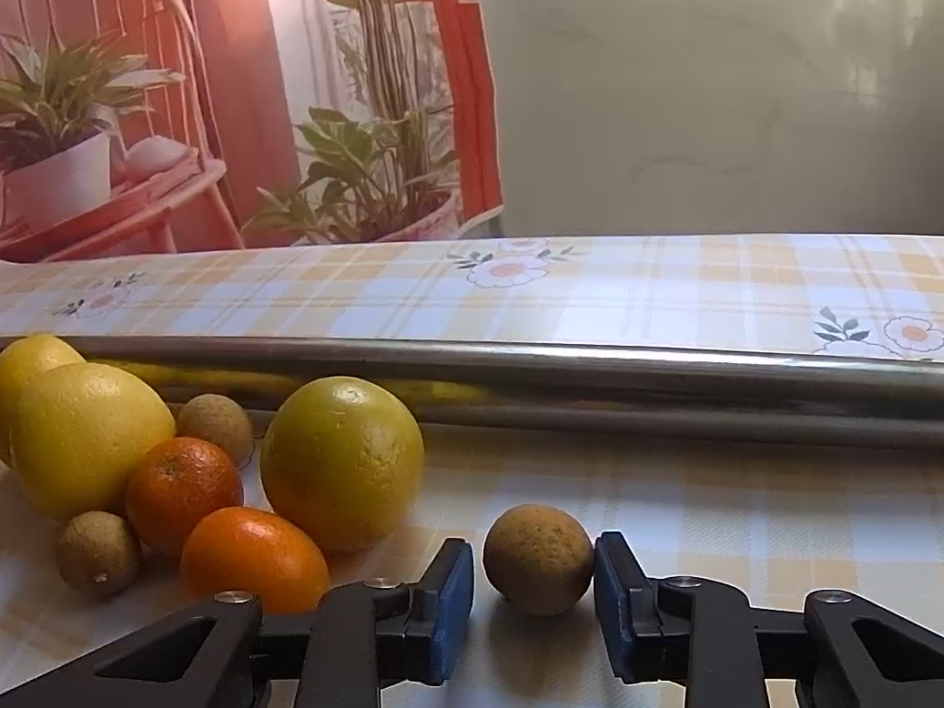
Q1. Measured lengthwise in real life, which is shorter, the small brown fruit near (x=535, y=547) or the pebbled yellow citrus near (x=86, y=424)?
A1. The small brown fruit

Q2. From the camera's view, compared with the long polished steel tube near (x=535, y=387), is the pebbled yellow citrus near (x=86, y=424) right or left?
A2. Left

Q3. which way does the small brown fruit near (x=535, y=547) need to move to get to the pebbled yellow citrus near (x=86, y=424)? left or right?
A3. Left

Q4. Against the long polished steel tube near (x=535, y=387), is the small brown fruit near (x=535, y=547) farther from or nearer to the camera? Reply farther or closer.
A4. Closer

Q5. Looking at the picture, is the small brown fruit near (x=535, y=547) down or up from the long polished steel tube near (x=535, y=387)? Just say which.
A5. Down

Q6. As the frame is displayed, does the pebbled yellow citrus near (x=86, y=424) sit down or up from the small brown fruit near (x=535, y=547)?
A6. Up

